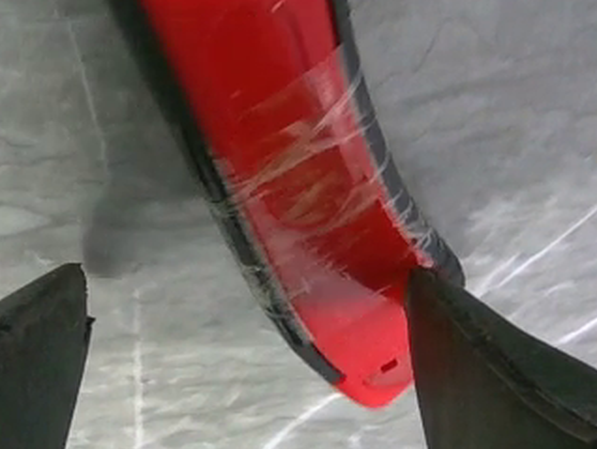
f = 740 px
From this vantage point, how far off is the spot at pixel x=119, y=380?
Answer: 0.186 meters
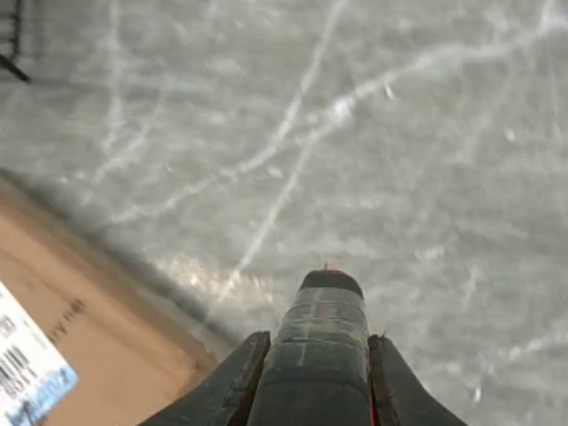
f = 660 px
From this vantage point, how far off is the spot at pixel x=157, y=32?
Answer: 0.435 meters
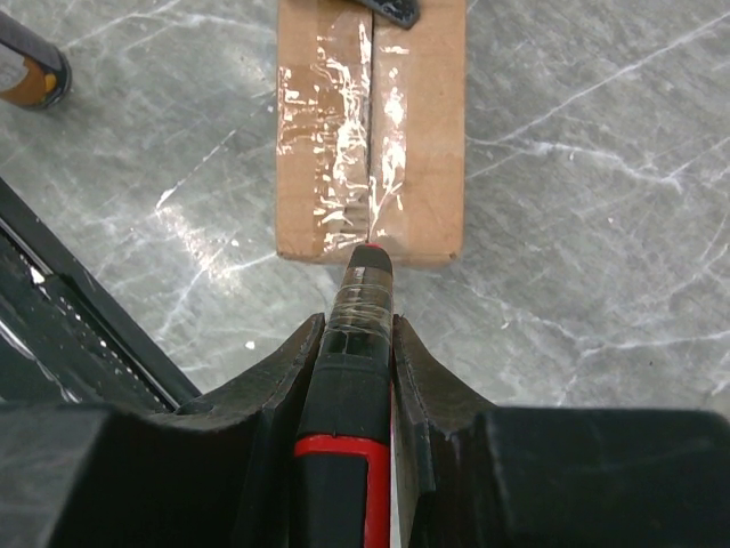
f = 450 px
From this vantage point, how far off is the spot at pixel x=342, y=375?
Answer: 0.101 meters
